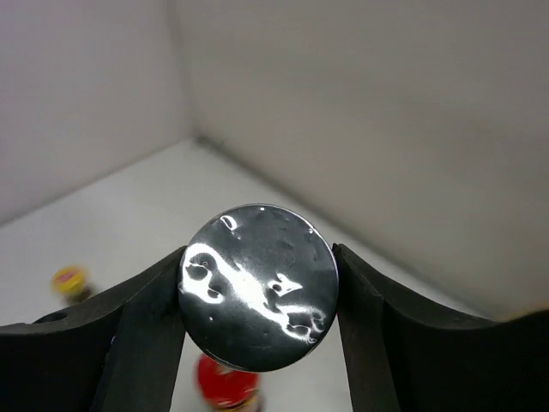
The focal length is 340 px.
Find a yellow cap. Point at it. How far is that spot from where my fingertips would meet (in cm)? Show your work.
Where the fingertips would meet: at (264, 252), depth ≈ 14.9 cm
Yellow cap: at (69, 281), depth ≈ 35.3 cm
Ahead = object depth − fingertip depth = 35.3 − 14.9 = 20.4 cm
Right of the fingertips ≈ -21.2 cm
Down from the fingertips ≈ 5.7 cm
Straight-line distance = √(ahead² + right² + down²) = √(20.4² + (-21.2)² + 5.7²) = 30.0 cm
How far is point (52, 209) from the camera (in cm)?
68.7
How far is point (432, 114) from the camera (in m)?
0.445
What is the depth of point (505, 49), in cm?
35.6
